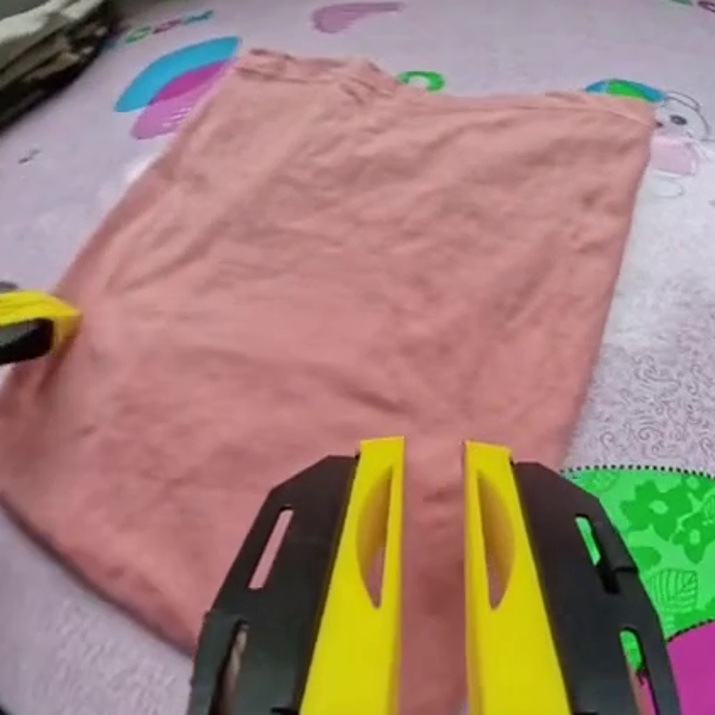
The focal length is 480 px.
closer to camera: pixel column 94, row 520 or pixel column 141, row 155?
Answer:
pixel column 94, row 520
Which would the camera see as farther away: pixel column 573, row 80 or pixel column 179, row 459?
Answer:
pixel column 573, row 80
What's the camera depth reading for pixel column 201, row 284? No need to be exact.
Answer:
0.30 metres
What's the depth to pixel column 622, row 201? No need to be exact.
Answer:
0.28 metres
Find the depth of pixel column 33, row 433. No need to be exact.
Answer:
0.28 metres
